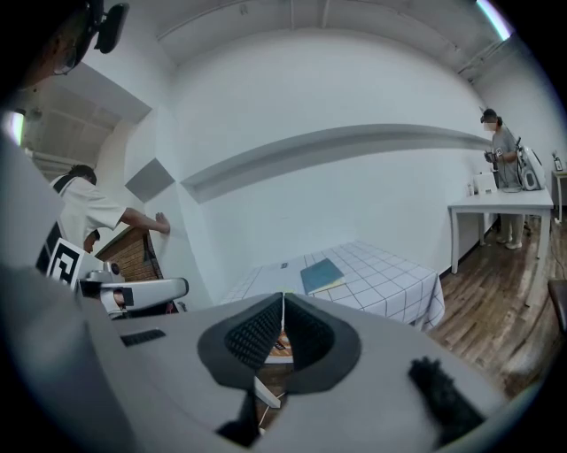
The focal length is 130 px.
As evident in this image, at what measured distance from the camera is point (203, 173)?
764 millimetres

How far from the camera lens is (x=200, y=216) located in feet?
2.874

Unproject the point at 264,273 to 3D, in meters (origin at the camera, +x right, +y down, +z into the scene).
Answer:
(-0.122, 0.285, 0.747)

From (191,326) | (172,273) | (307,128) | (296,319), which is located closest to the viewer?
(191,326)

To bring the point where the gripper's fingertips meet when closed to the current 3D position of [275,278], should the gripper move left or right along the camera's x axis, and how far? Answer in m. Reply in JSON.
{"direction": "left", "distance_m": 0.046}

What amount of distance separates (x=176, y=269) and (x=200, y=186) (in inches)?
24.47

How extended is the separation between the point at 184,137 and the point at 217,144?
0.312m

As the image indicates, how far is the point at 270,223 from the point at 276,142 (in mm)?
498

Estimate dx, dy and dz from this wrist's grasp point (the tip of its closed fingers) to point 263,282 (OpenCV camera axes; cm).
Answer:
(-10.2, 23.4, 52.3)

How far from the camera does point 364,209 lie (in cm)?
82.1

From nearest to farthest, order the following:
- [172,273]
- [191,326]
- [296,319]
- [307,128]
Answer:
[191,326] < [296,319] < [307,128] < [172,273]

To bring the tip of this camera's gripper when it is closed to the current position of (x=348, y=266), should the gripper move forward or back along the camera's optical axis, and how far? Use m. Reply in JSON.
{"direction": "forward", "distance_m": 0.439}

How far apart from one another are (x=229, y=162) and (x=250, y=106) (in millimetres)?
392

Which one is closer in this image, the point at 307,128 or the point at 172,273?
the point at 307,128

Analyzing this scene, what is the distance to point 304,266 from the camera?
27.46 inches

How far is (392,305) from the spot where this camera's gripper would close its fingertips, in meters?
0.387

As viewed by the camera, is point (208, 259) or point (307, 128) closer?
point (307, 128)

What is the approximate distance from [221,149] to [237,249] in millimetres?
656

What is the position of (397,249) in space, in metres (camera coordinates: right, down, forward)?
(0.838, 0.188, 0.824)

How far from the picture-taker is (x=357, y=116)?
0.636 metres

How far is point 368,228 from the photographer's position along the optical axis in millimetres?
830

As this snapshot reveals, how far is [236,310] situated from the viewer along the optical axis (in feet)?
0.252

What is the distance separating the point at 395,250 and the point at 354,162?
0.712 metres

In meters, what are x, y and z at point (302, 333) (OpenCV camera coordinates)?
(0.012, 0.076, 0.078)

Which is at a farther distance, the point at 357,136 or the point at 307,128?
the point at 357,136

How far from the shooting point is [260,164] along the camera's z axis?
840mm

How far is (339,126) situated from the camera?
648 millimetres
